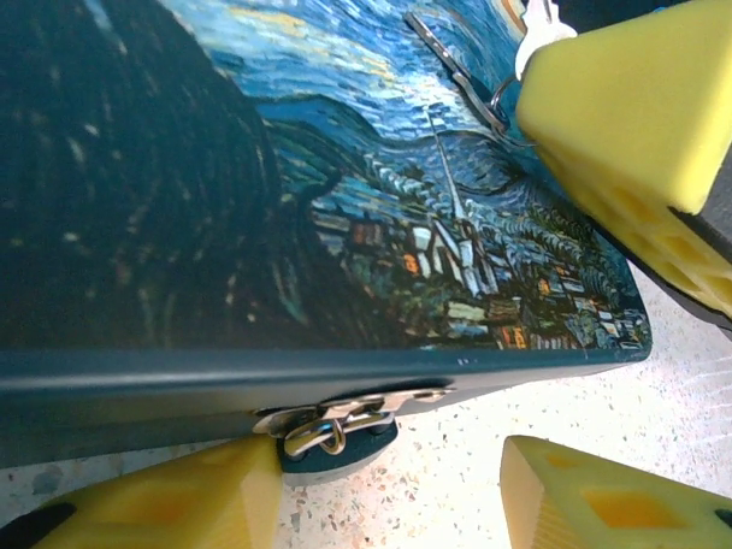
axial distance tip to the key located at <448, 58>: 41 mm
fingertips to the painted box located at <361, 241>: 51 mm
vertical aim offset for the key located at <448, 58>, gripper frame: 71 mm up
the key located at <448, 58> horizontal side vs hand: right
